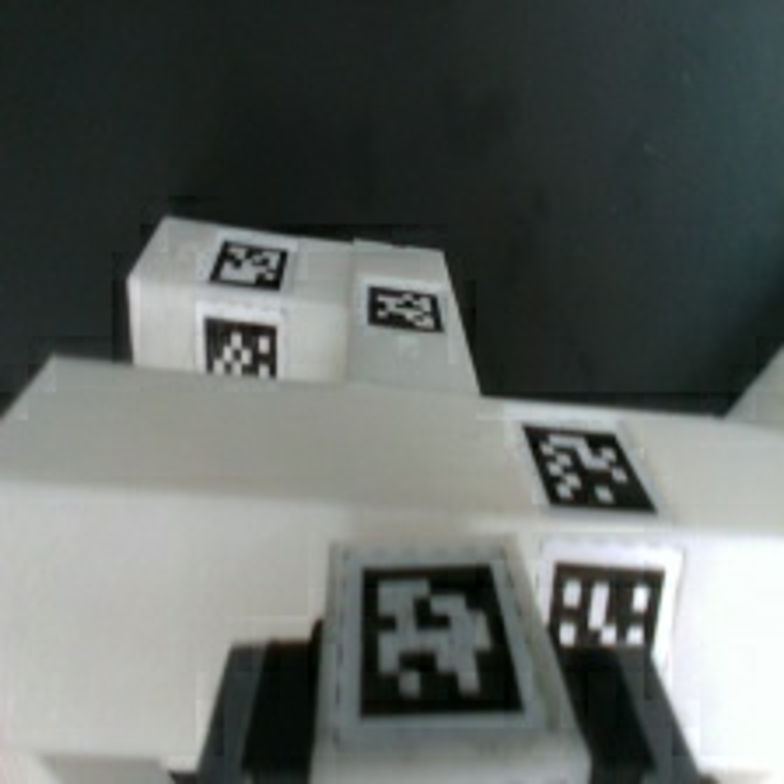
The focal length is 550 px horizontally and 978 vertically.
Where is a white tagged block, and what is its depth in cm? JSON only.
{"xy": [407, 327], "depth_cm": 14.3}
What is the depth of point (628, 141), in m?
0.182
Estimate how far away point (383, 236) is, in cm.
18.4
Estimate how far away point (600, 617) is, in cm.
9.9
